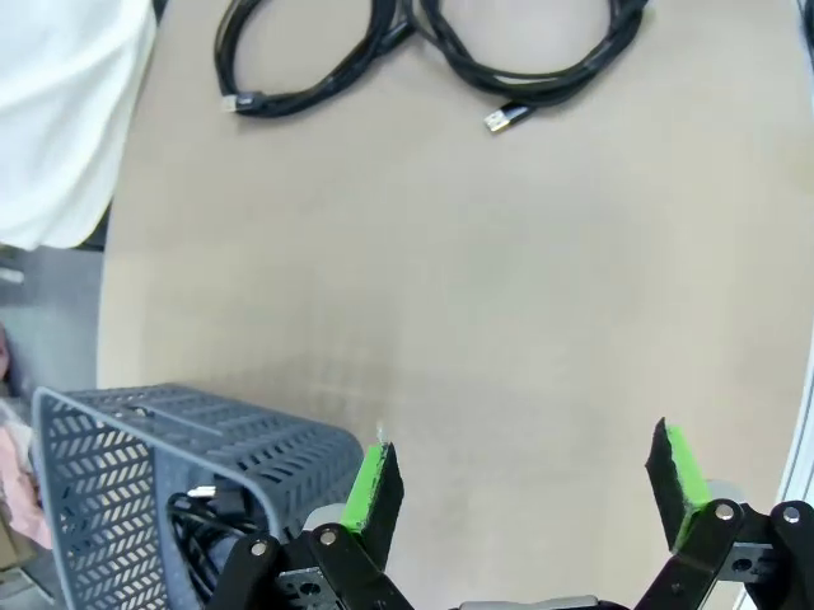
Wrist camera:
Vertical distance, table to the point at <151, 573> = 25 mm
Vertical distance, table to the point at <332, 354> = 0 mm
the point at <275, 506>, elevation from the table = 125 mm
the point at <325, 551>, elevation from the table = 209 mm
